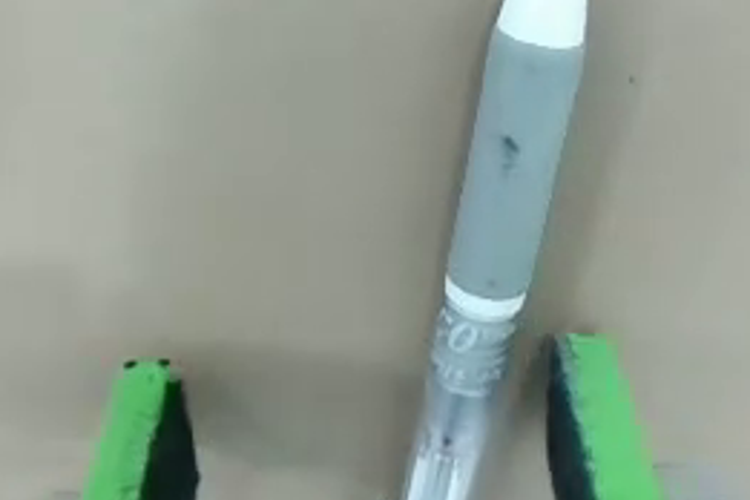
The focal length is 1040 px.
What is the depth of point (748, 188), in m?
0.14
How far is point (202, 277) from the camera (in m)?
0.14
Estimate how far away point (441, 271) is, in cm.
14.3
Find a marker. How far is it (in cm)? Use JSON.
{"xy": [535, 50], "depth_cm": 11.9}
